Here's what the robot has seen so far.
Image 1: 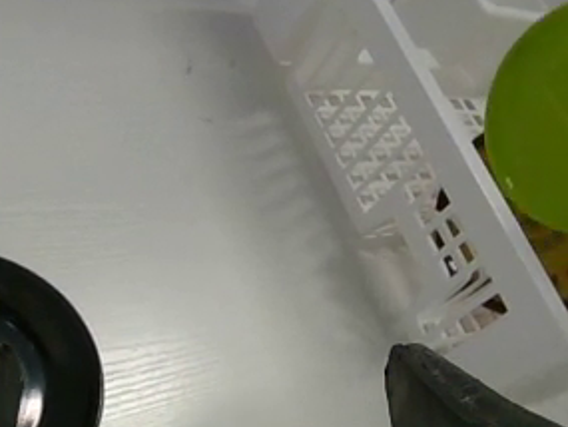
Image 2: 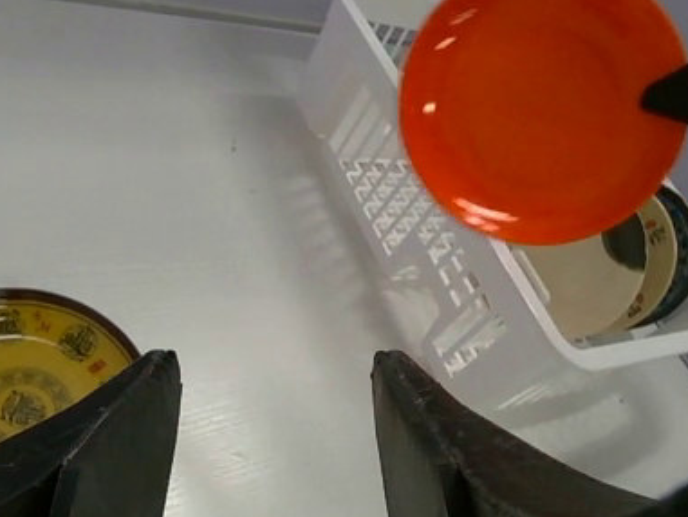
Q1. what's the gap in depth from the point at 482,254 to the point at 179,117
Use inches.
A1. 5.3 in

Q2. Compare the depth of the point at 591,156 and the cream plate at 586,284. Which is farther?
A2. The cream plate at 586,284

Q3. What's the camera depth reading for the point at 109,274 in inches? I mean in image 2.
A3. 19.3 in

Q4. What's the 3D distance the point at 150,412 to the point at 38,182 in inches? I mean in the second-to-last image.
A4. 6.4 in

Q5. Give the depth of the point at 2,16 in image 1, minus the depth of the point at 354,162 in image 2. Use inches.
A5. -5.9 in

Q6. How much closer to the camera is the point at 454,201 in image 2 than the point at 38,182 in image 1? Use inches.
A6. 2.7 in

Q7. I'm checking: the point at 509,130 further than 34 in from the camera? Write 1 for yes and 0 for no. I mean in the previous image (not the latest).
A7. 0

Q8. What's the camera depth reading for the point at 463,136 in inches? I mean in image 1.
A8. 19.4 in

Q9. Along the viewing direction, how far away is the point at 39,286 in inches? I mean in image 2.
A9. 17.9 in

